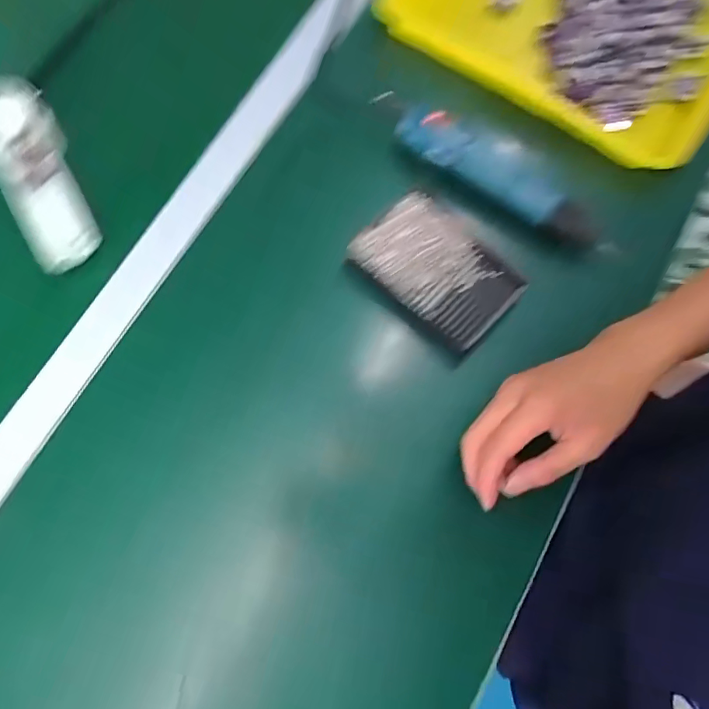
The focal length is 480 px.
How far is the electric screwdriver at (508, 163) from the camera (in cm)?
45.1
